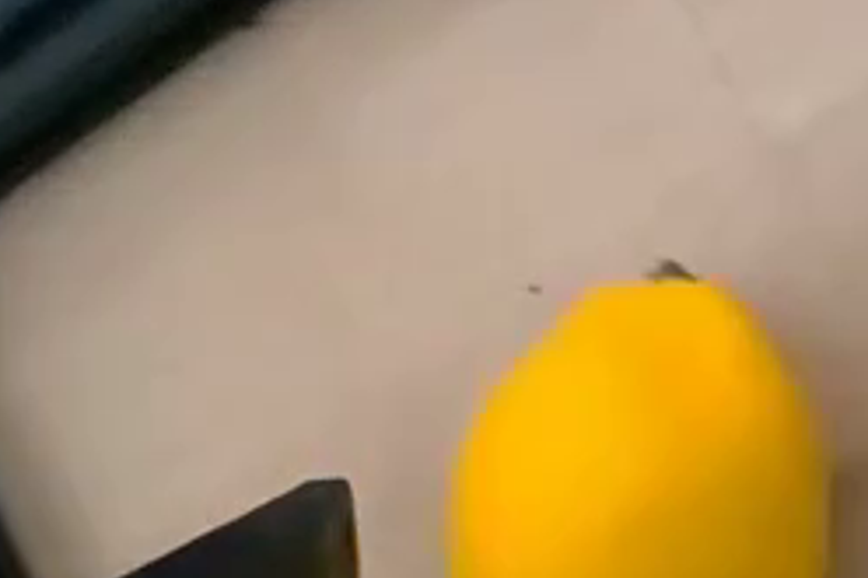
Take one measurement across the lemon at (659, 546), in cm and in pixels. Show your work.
True size: about 4.5 cm
Edge pixels: (449, 546), (824, 546)
Size in the image = 824 - 449 = 375 px
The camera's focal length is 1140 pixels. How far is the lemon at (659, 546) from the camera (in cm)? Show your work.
Depth = focal length * true size / size in the image = 1140 * 4.5 / 375 = 13.7 cm
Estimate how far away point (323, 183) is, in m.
0.185
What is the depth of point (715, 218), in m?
0.173
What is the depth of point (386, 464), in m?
0.183
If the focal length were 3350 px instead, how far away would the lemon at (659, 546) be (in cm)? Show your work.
Depth = focal length * true size / size in the image = 3350 * 4.5 / 375 = 40.2 cm
